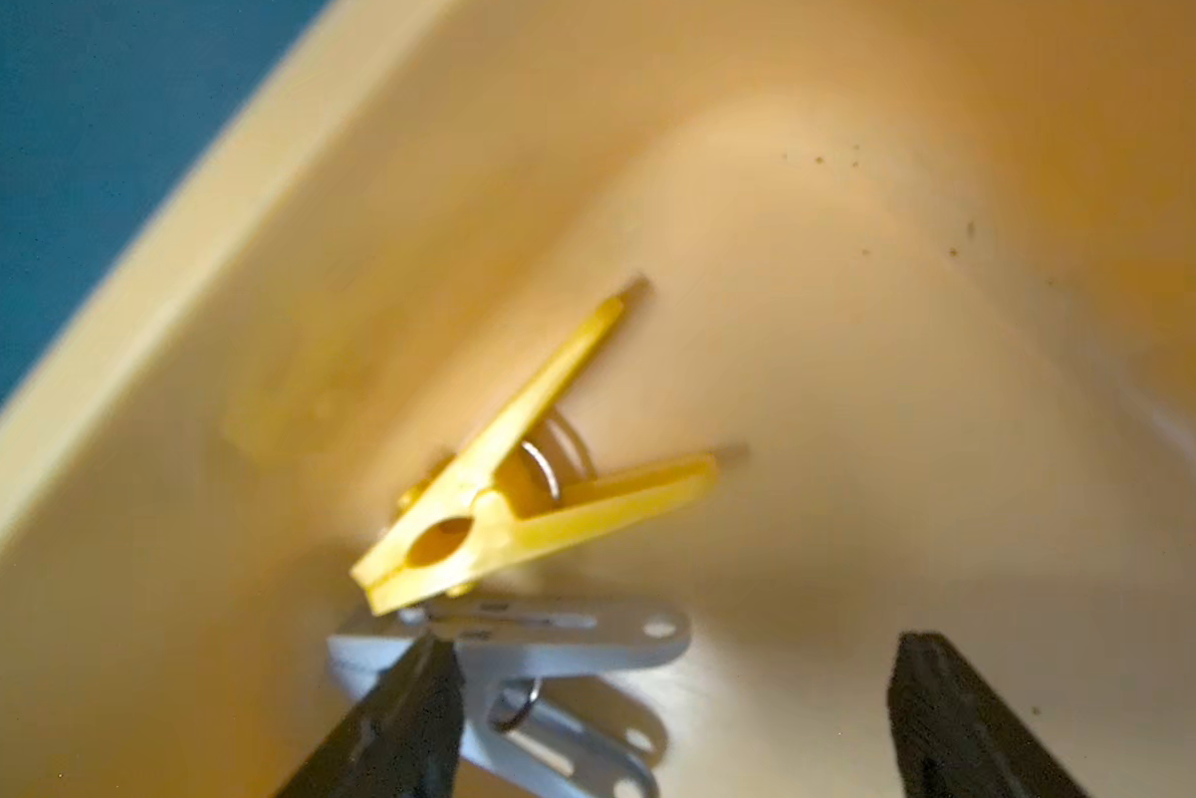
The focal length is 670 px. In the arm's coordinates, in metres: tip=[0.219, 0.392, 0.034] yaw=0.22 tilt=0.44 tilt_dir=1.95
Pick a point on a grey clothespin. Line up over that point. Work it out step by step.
Grey clothespin: at (576, 628)
Where the gripper would land: (681, 635)
Gap right in the picture ≈ -0.017 m
Gap up in the picture ≈ 0.002 m
Picture right, in the arm's axes = (cos(yaw), sin(yaw)) = (cos(0.22), sin(0.22)) = (0.976, 0.218)
Picture up, in the arm's axes = (-sin(yaw), cos(yaw)) = (-0.218, 0.976)
Move = gap right × picture right + gap up × picture up = -0.017 × (0.976, 0.218) + 0.002 × (-0.218, 0.976) = (-0.017, -0.002) m
New position = tip + move = (0.219, 0.392) + (-0.017, -0.002) = (0.202, 0.390) m
Length of the move = √((-0.017)² + (-0.002)²) = 0.017 m
Lined up before moving (within 0.02 m)? 0.017 < 0.02, so yes
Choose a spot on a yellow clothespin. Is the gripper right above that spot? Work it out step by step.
Yellow clothespin: at (514, 506)
Where the gripper would land: (681, 635)
Gap right in the picture ≈ -0.026 m
Gap up in the picture ≈ 0.021 m
Picture right, in the arm's axes = (cos(yaw), sin(yaw)) = (cos(0.22), sin(0.22)) = (0.976, 0.218)
Picture up, in the arm's axes = (-sin(yaw), cos(yaw)) = (-0.218, 0.976)
Move = gap right × picture right + gap up × picture up = -0.026 × (0.976, 0.218) + 0.021 × (-0.218, 0.976) = (-0.030, 0.015) m
New position = tip + move = (0.219, 0.392) + (-0.030, 0.015) = (0.189, 0.407) m
Length of the move = √((-0.030)² + 0.015²) = 0.034 m
Lined up (within 0.02 m)? 0.034 ≥ 0.02, so no
